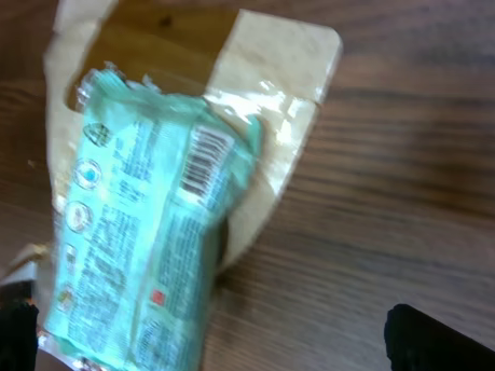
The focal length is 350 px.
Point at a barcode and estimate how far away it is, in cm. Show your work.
Location: (211, 141)
Edge pixels: (186, 191), (216, 131)
Span in pixels = √((216 − 186)² + (191 − 131)²) = 67 px
Real span ≈ 2.6 cm
Distance from the camera = focal length × real span / span in pixels = 350 × 2.6 / 67 = 13.6 cm
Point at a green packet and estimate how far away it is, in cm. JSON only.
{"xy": [165, 163], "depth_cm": 13.7}
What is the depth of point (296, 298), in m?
0.161
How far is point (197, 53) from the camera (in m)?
0.148
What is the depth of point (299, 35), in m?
0.138
